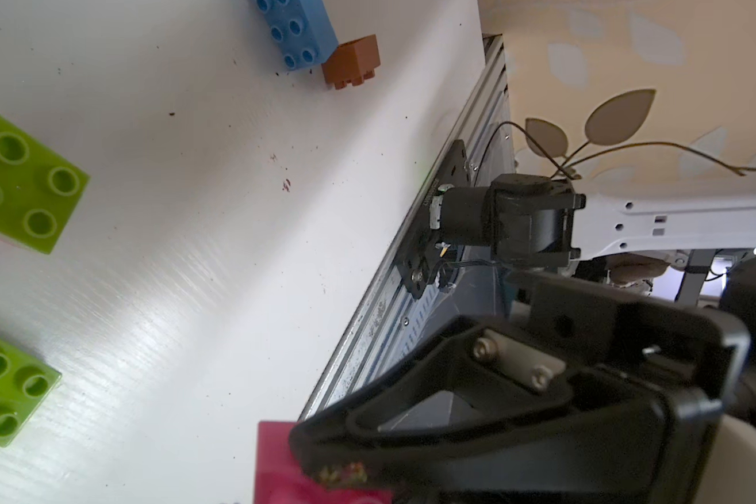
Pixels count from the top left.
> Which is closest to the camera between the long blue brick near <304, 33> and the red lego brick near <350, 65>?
the long blue brick
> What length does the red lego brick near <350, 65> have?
about 42 mm
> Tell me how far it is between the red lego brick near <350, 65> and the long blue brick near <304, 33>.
about 48 mm
